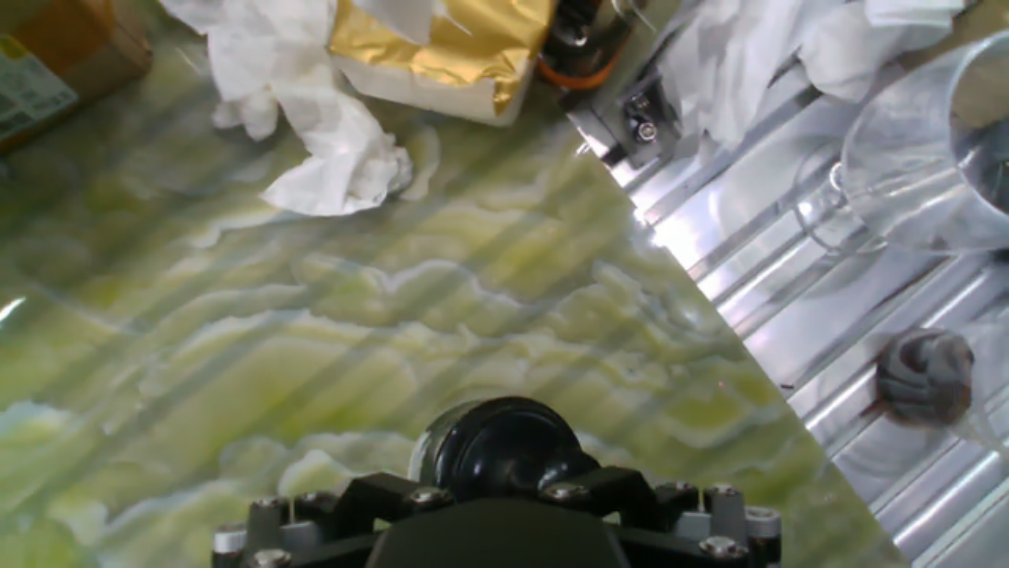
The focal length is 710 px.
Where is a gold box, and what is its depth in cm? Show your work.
Pixel: (434, 46)
Opposite edges: (338, 63), (535, 63)
Apparent span = 535 - 338 = 197 px
Actual span: about 9.8 cm
Distance from the camera = focal length * actual span / apparent span = 710 * 9.8 / 197 = 35.3 cm
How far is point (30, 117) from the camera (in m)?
0.35
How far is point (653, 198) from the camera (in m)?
0.39
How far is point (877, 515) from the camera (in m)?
0.39
